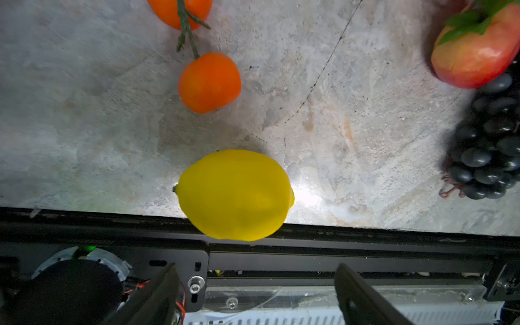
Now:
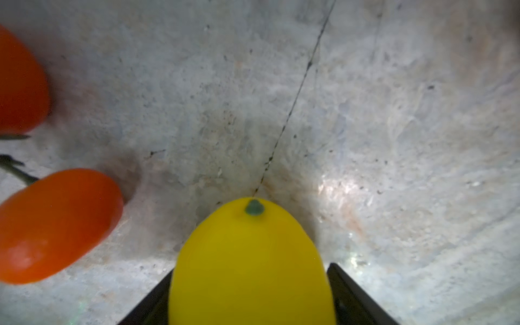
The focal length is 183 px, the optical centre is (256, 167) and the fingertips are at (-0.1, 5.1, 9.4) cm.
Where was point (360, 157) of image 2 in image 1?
[356, 93]
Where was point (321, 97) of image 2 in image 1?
[343, 56]
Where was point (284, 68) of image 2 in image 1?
[329, 36]
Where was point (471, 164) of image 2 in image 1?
[402, 107]
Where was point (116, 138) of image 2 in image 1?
[232, 52]
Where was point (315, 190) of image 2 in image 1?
[333, 109]
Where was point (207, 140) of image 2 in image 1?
[283, 66]
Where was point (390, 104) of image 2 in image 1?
[371, 67]
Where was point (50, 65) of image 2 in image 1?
out of view
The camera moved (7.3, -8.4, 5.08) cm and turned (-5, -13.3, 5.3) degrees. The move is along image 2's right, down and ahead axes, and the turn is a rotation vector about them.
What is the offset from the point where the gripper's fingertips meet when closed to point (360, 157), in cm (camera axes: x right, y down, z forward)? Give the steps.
Match in image 1: (356, 93)
Lens distortion: small
Without the rotation = (356, 93) rotated by (5, 13.3, -5.3) degrees = (417, 45)
Parallax in y = 45 - 157 = -112 px
Pixels from centre = 45 - 167 = -122 px
Depth = (focal length · move down - pixels from centre · move ahead) / parallax = (183 · (-8.4) - (-122) · 5.08) / (-112) = (-1537.2 - (-619.76)) / (-112) = -917.44 / (-112) = 8.2 cm
Right of the camera = (x - centre x) · depth / focal length = (360 - 256) · 8.2 / 183 = 4.7 cm
Down from the camera = (y - centre y) · depth / focal length = (157 - 167) · 8.2 / 183 = -0.4 cm
From the fingertips = (right, down, depth) - fingertips = (4.7, -0.4, 8.2) - (-0.1, 5.1, 9.4) = (4.8, -5.5, -1.2) cm
Between the fingers? no
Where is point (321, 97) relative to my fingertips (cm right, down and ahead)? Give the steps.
Match in image 1: (343, 56)
Lens distortion: small, but non-square pixels can throw off triangulation
Depth ≈ 8.0 cm
Right of the camera ≈ 2.9 cm
Down from the camera ≈ -2.9 cm
From the fingertips = (right, down, depth) - fingertips = (2.9, -2.9, 8.0) - (-0.1, 5.1, 9.4) = (3.0, -8.0, -1.4) cm
Between the fingers? no
